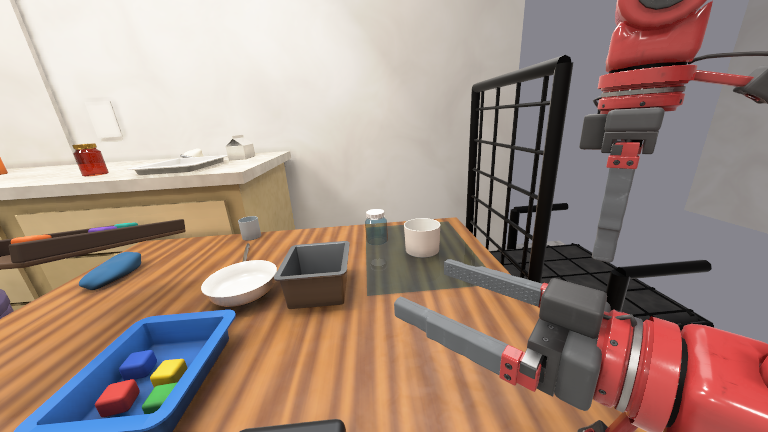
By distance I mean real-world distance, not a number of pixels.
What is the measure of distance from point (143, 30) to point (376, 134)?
4.578 feet

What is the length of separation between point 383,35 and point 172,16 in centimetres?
115.9

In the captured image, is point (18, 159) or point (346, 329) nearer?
point (346, 329)

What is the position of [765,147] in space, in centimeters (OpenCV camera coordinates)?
(338.5, -60.8, 249.6)

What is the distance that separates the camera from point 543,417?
39.4cm

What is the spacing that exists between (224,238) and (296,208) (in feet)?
2.801

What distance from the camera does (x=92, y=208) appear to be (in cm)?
110.9

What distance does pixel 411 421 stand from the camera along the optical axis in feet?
1.308

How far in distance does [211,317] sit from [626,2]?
0.739 m

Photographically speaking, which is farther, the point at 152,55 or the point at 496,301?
the point at 152,55

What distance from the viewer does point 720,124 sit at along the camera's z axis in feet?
9.183

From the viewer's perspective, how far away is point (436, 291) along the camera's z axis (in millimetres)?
689

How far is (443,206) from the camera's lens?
6.587 ft

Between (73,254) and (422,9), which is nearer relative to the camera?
(73,254)

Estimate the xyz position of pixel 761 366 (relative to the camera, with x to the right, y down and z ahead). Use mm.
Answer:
(202, 81, 151)

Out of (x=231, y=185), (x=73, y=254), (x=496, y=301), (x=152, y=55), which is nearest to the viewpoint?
(x=73, y=254)

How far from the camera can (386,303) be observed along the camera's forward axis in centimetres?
65.5

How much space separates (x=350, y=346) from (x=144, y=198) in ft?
3.606

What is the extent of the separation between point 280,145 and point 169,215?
0.837 m

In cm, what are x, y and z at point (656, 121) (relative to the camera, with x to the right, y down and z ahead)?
(23.9, -8.3, 24.7)

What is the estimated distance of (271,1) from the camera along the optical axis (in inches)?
60.95

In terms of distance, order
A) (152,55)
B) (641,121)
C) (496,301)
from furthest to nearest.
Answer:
(152,55), (496,301), (641,121)

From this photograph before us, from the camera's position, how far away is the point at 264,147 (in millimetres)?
1793
